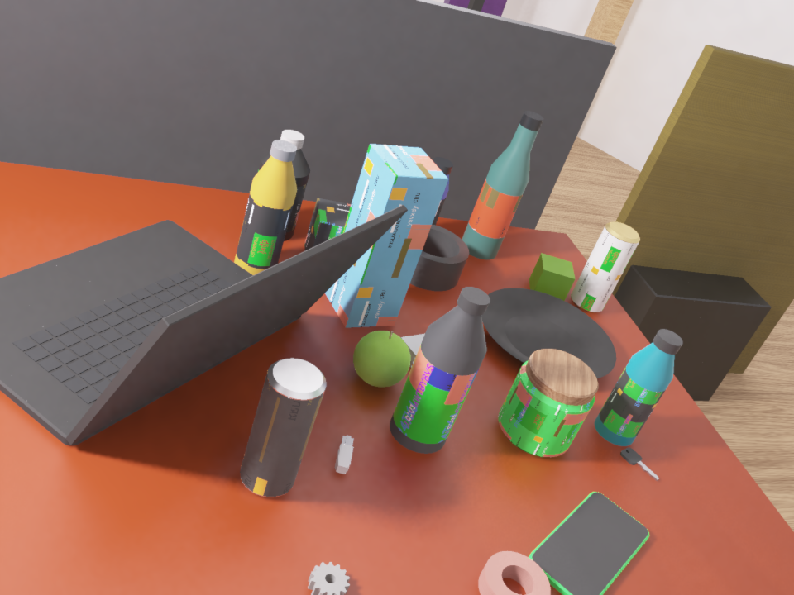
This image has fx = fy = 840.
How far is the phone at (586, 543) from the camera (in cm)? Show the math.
Physical size ~ 7.3 cm
Edge pixels: (563, 521), (618, 575)
Apparent size = sqrt((618 - 563)**2 + (575 - 521)**2) = 77 px
Depth = focal length * physical size / apparent size = 840 * 7.3 / 77 = 79.6 cm
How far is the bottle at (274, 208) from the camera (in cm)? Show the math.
Physical size ~ 5.3 cm
Edge pixels: (248, 202), (290, 213)
Apparent size = sqrt((290 - 248)**2 + (213 - 202)**2) = 43 px
Depth = focal length * physical size / apparent size = 840 * 5.3 / 43 = 103.5 cm
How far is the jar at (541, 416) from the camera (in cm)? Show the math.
Physical size ~ 12.1 cm
Edge pixels: (524, 451), (572, 355)
Apparent size = sqrt((572 - 524)**2 + (451 - 355)**2) = 107 px
Depth = focal length * physical size / apparent size = 840 * 12.1 / 107 = 95.0 cm
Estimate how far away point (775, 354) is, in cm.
317.1
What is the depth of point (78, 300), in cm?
91.9
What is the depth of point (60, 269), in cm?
95.3
